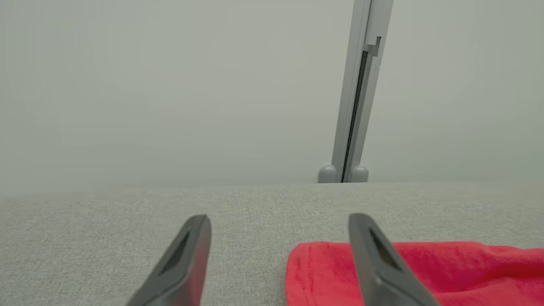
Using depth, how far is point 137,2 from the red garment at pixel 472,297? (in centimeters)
Close to 63.9 centimeters.
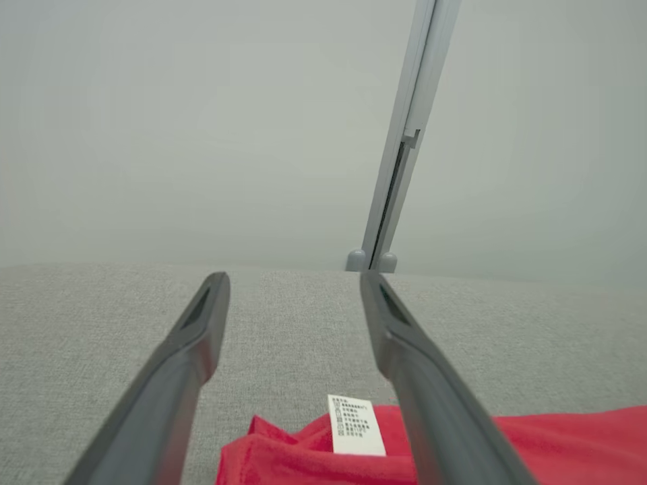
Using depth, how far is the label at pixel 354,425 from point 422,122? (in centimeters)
Close to 60.4 centimeters.
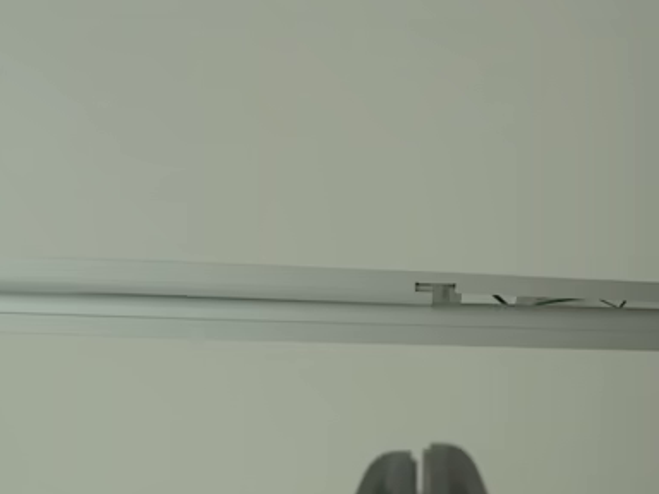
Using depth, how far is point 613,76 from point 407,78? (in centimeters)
Close to 16.3 centimeters.
